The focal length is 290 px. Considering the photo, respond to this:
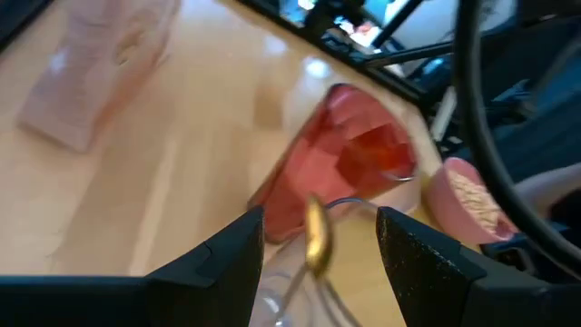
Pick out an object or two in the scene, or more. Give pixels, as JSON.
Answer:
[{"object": "gold spoon", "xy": [317, 238]}]

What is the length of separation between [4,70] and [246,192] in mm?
242

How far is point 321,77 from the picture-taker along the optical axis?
0.58 m

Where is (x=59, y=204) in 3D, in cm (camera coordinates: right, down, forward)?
(-18.0, 2.9, 22.4)

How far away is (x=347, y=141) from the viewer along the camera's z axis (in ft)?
0.63

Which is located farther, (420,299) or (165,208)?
(165,208)

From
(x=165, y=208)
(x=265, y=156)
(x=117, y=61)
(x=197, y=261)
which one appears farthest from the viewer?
(x=265, y=156)

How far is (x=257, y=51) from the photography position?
49.9 cm

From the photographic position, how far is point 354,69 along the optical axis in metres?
0.69

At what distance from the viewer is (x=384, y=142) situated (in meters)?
0.26

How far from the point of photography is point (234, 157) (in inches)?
13.66

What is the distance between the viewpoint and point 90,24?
17.0cm

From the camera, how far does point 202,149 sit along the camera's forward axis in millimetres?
328

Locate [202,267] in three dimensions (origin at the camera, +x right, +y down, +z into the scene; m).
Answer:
(-0.019, 0.021, 0.062)

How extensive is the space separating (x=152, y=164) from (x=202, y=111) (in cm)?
10.3

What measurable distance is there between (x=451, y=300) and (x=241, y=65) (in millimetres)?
445

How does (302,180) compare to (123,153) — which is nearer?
(302,180)

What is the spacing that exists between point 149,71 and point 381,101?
19.98 inches
